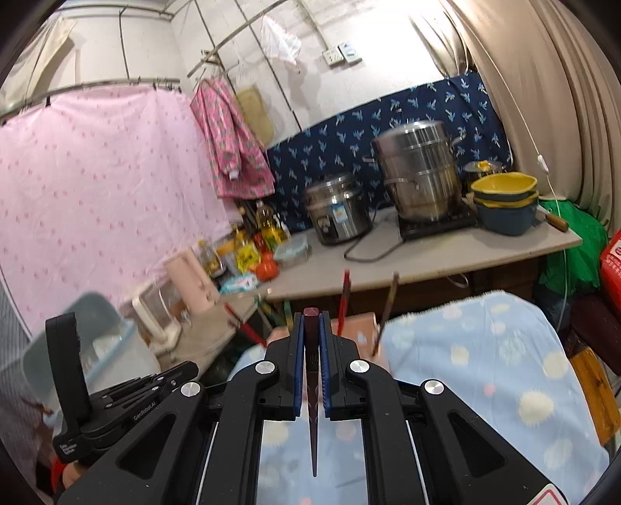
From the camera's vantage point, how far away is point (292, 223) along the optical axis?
1.384 m

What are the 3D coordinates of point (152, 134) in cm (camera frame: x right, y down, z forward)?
(-75.9, -60.4, 84.0)

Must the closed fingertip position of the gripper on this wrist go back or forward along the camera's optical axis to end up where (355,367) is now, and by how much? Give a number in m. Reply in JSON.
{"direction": "back", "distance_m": 0.055}

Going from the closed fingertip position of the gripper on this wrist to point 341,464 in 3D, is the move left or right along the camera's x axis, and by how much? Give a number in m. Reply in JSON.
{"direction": "right", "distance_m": 0.043}

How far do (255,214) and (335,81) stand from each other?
79.7cm

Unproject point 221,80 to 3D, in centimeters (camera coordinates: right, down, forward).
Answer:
(-54.2, -108.4, 106.4)

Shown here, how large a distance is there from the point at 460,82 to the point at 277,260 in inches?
44.22

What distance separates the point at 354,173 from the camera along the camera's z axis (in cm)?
108.5

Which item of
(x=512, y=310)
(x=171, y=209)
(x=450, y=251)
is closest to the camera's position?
(x=512, y=310)

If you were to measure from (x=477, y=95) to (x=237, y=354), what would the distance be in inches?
56.21

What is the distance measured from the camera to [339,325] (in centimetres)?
36.4

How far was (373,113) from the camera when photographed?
90.1 cm

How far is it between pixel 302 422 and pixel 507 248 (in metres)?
0.652

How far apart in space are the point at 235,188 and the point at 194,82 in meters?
0.769

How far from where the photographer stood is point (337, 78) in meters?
0.952

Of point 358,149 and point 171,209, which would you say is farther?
point 358,149

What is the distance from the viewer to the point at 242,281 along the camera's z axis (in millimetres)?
939

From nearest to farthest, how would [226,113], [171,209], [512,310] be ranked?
[512,310] → [171,209] → [226,113]

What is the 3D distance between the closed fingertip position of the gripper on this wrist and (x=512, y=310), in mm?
441

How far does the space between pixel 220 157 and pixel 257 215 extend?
1.119 ft

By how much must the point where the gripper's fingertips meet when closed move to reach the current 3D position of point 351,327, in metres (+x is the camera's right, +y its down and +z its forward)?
(0.062, 0.068, 0.241)

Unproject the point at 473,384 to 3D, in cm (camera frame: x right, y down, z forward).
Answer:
(25.1, 19.1, 27.6)

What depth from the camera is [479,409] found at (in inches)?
9.42

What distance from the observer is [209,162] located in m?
1.110

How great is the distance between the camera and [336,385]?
70 mm

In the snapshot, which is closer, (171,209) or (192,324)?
(192,324)
